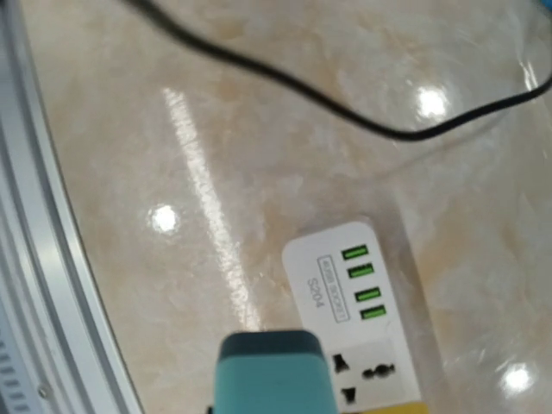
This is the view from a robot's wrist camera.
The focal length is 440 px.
The point at [34, 388] has a depth from the camera of 30cm.
The point at [235, 101] has a depth from the camera of 25cm.
The point at [456, 138] has a depth from the camera of 22cm.
